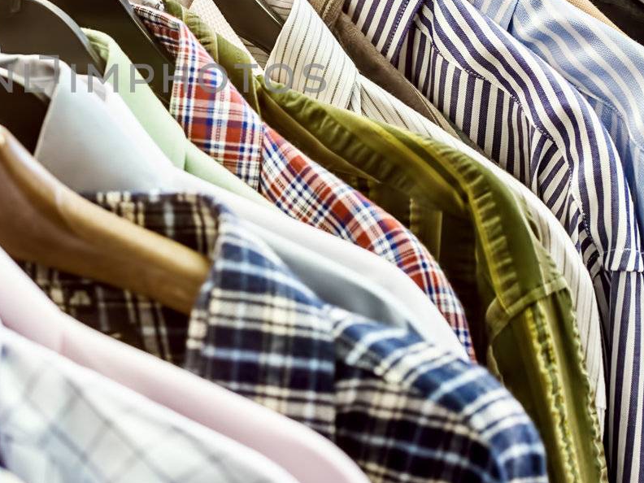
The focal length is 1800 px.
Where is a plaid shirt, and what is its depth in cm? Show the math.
Pixel: (287, 165)
Edge pixels: (136, 11), (472, 345)
Size in the image = sqrt((472 - 136)**2 + (345 - 11)**2) = 474 px
True size ~ 35.8 cm
Depth = focal length * true size / size in the image = 1800 * 35.8 / 474 = 135.9 cm
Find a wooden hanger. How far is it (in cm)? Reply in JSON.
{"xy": [40, 212], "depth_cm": 116.2}
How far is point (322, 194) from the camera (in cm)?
133.0
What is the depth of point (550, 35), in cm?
154.2
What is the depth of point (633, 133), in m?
1.453
